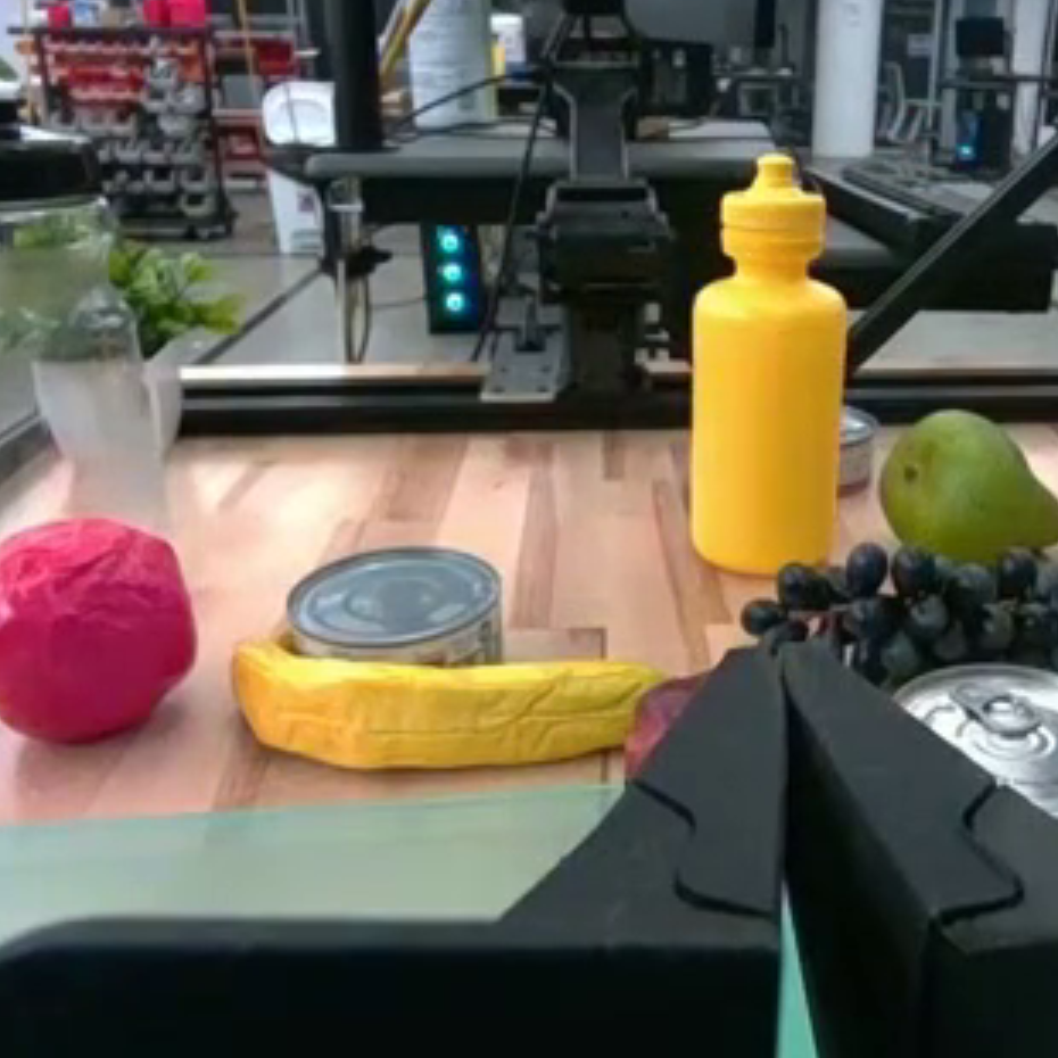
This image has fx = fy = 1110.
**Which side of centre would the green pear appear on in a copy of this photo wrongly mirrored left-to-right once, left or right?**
left

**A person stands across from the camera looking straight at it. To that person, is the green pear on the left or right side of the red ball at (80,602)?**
left

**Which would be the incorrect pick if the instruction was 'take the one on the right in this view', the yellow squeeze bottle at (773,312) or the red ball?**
the red ball

